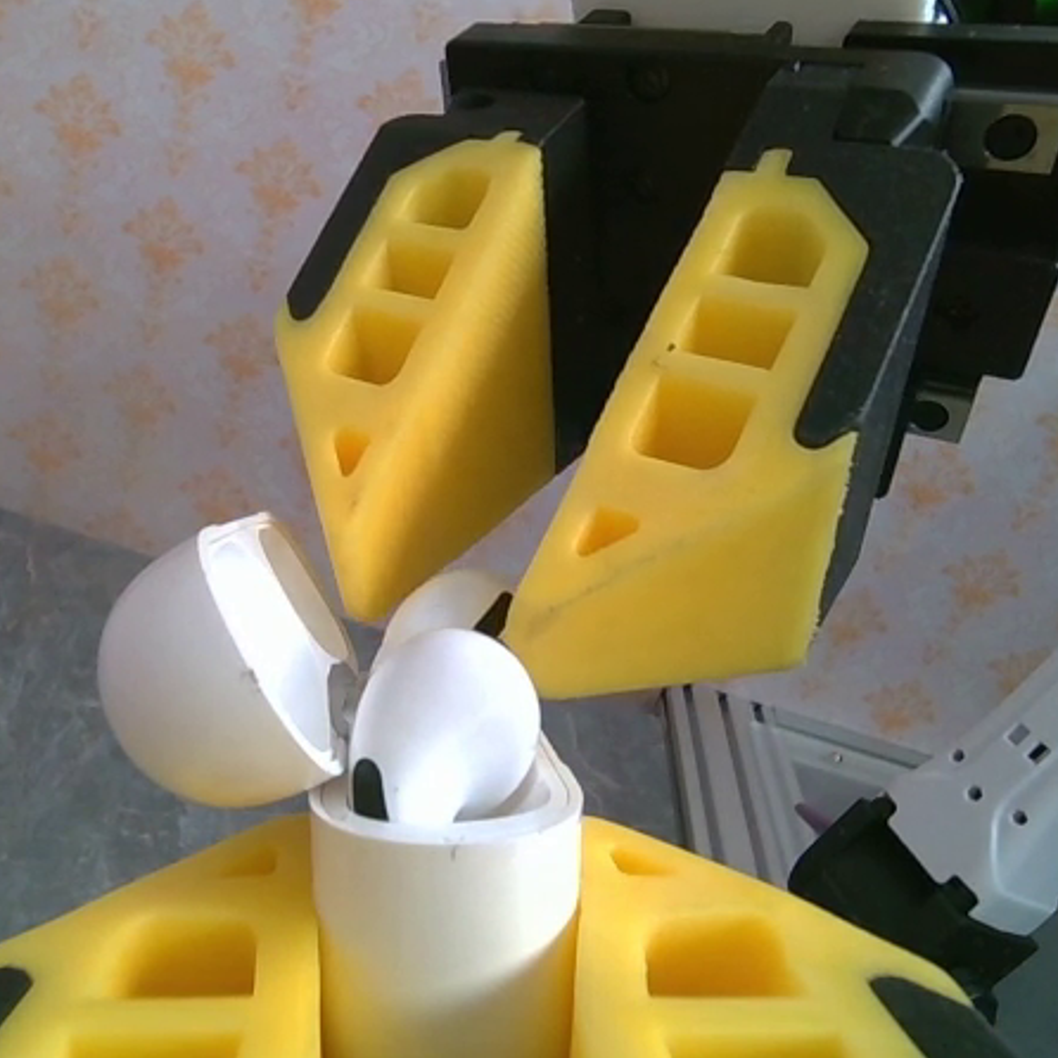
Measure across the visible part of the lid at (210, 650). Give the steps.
True size ≈ 2.0 cm
Endpoints: (158, 558), (292, 795)
Apparent size = √((292 − 158)² + (795 − 558)²) = 272 px
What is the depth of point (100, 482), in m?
0.741
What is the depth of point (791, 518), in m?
0.092
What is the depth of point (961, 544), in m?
0.670
